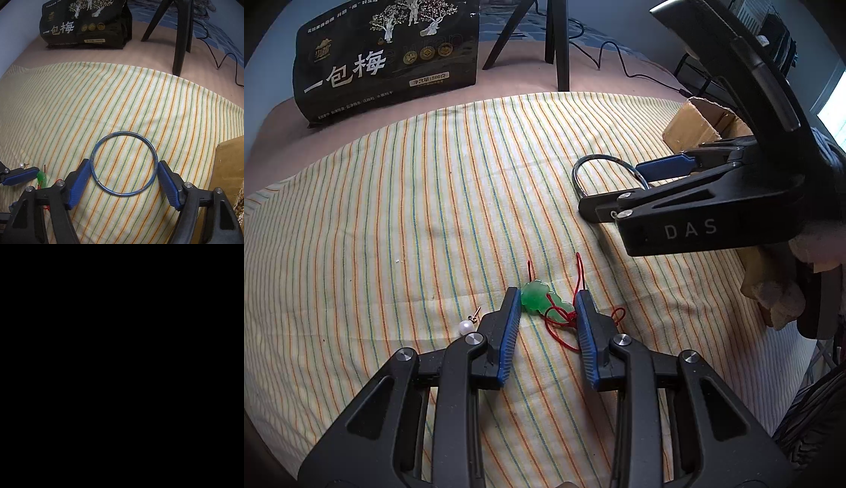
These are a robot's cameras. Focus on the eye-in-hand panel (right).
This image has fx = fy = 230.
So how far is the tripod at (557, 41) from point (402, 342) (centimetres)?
Just about 32.5 cm.

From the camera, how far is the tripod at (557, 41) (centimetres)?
It's roughly 20.6 cm from the lens.

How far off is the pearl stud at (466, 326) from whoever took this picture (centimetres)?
Depth: 10.6 cm.

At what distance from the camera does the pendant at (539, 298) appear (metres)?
Estimated at 0.120 m.

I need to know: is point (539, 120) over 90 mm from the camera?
yes

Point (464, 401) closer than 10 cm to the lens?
yes

